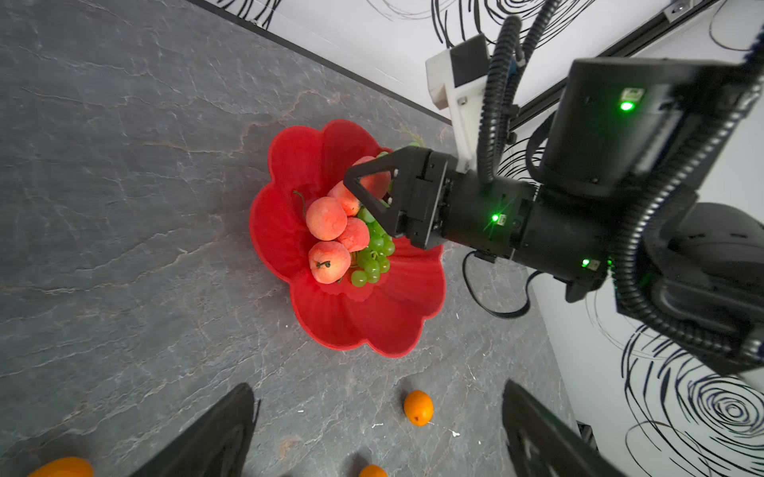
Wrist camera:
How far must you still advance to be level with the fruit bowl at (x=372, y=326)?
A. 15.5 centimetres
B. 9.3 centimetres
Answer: A
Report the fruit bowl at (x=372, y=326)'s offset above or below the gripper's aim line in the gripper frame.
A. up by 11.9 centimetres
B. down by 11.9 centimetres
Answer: B
